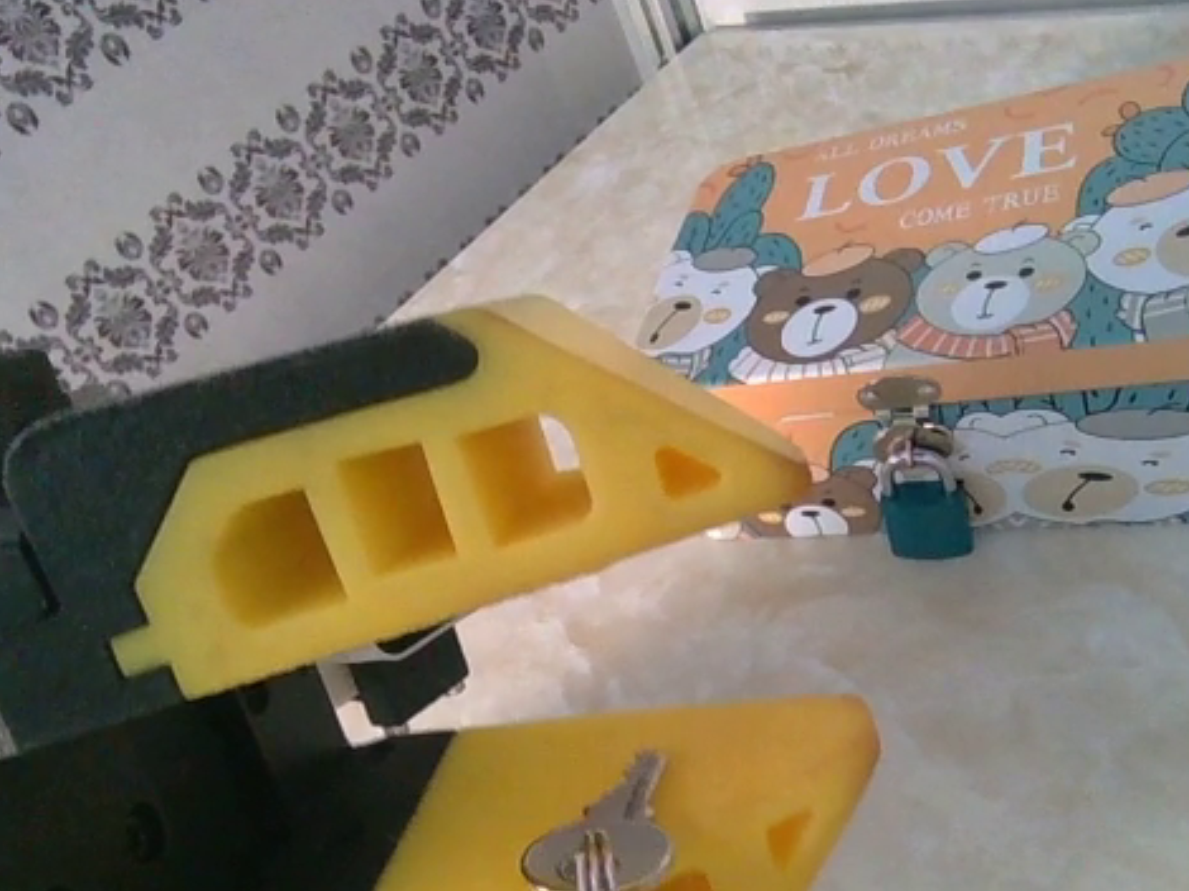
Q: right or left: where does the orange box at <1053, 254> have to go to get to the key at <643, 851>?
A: left
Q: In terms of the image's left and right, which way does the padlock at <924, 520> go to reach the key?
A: left
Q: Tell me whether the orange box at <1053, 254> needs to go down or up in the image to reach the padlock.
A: down
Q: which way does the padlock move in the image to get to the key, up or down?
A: down
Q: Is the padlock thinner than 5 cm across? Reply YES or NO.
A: YES.
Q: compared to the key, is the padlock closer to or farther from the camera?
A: farther
